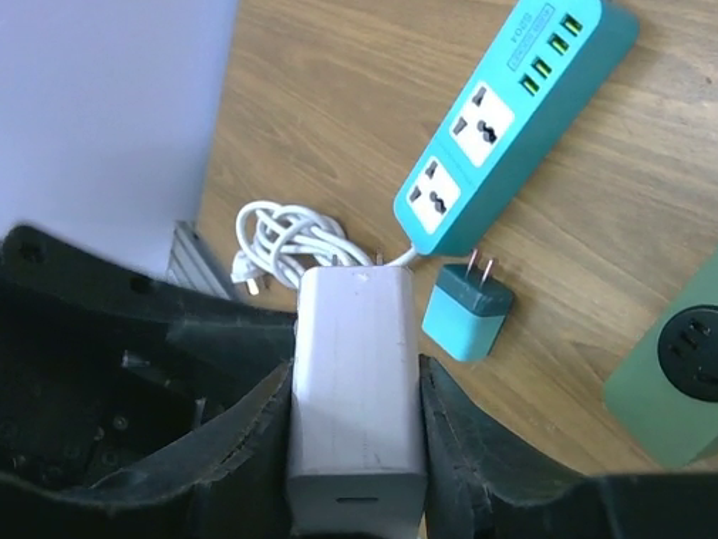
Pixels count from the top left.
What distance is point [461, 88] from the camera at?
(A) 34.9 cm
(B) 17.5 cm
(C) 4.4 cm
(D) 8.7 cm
A
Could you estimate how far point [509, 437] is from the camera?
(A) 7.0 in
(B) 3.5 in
B
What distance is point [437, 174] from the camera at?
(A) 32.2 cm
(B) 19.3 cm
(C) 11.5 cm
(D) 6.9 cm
A
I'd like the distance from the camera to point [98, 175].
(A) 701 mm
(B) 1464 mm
A
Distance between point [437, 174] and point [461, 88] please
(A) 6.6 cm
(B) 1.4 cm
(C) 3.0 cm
A
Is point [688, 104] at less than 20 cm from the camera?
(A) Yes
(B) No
B
